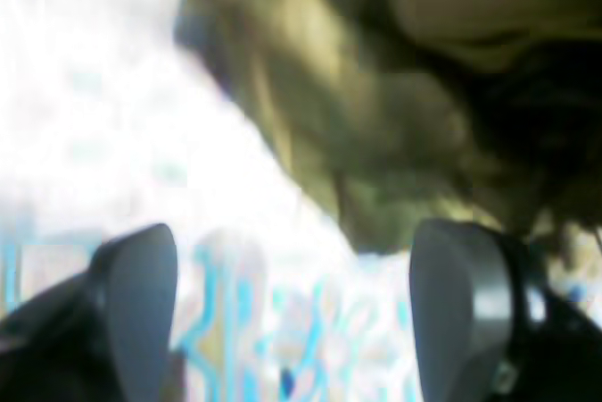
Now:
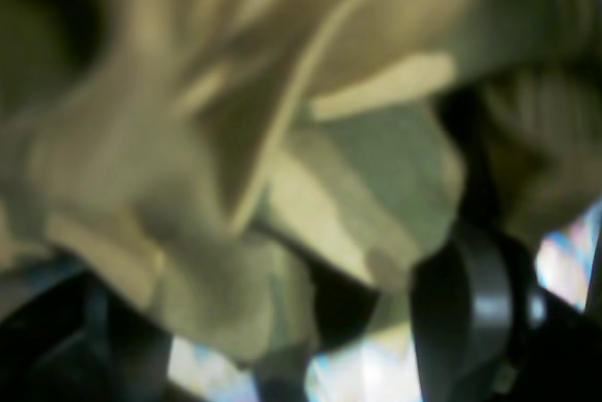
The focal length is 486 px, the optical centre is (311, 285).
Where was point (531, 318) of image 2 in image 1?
on the gripper
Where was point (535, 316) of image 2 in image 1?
on the gripper
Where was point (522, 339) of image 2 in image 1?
on the gripper
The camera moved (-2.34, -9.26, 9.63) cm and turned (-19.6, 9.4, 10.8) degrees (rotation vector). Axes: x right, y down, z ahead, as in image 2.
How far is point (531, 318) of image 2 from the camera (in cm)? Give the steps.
Same point in image 1: it moves with the camera, so can't triangulate
Depth ~ 7.4 cm
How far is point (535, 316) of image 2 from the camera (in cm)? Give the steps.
Same point in image 1: it moves with the camera, so can't triangulate
Depth ~ 7.4 cm
